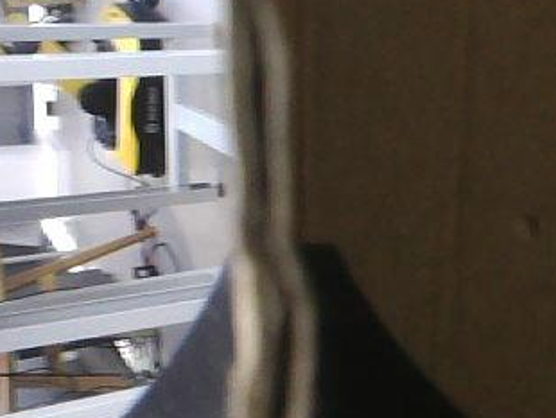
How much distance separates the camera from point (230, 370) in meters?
0.088

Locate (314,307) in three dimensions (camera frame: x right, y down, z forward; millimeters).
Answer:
(4, 11, 100)

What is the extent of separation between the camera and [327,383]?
0.282ft

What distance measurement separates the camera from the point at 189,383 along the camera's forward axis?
0.086m

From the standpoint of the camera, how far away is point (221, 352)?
0.092 metres

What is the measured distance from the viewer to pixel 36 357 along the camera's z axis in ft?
12.817

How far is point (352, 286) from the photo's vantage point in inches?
4.14

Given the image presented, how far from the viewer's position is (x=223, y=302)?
102mm

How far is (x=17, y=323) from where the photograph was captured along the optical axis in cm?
231.6

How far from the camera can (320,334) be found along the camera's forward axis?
0.309 ft
